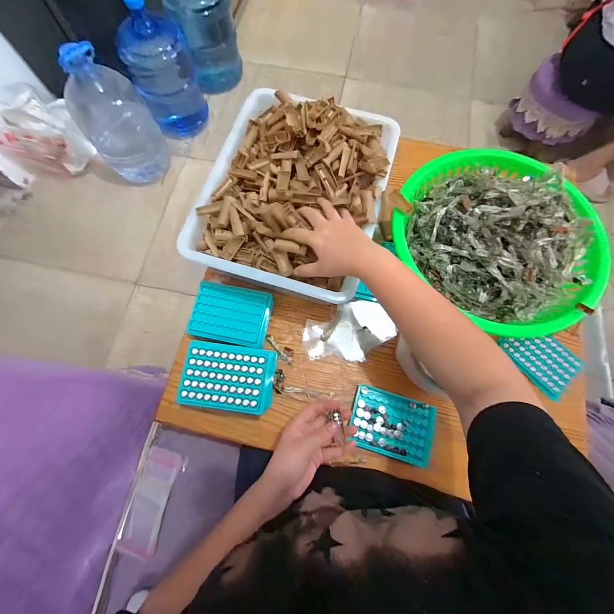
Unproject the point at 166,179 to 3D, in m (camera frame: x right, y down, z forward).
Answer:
(-0.589, -0.536, 1.260)

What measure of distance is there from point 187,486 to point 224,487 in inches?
2.63

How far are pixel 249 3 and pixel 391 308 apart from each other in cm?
212.6

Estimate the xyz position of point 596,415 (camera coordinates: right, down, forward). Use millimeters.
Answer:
(621, 232, 644)

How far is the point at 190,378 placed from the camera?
1.465ft

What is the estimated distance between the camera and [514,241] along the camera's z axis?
486 millimetres

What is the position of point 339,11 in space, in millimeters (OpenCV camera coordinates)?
(175, -1575, 1600)

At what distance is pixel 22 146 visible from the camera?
3.777 ft

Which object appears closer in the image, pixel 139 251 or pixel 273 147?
pixel 273 147

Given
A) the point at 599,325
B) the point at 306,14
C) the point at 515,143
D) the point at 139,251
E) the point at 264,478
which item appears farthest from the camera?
the point at 306,14

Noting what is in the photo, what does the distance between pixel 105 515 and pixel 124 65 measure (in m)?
1.397

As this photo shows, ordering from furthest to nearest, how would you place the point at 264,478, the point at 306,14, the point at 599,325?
the point at 306,14, the point at 599,325, the point at 264,478

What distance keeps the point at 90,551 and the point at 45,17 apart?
1.669 metres

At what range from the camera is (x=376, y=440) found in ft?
1.570

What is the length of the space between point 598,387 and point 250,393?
0.914 metres

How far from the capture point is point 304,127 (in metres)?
0.502

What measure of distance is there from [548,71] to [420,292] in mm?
1352

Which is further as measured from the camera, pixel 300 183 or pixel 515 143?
pixel 515 143

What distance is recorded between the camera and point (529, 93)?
117.1 centimetres

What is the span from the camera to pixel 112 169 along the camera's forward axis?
127.4cm

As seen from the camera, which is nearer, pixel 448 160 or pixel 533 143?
pixel 448 160

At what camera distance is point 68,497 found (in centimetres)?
42.3

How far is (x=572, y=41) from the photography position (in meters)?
1.037
